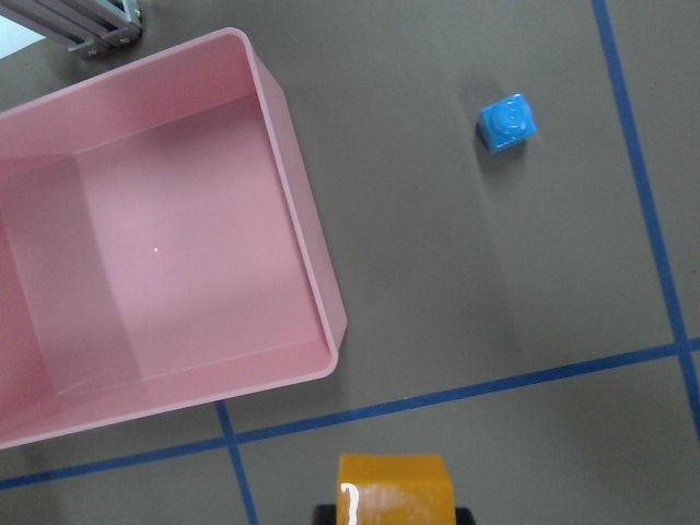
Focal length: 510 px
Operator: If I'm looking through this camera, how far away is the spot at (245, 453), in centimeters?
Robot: 46.5 centimeters.
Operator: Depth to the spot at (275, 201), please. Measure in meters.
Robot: 0.442 meters.
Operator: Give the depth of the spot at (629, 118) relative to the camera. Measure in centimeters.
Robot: 39.5 centimeters.
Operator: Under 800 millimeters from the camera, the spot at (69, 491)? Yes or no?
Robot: Yes.
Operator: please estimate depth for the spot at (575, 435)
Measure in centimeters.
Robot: 41.7 centimeters.
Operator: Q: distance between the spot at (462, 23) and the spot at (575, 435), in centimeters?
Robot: 35.0 centimeters.
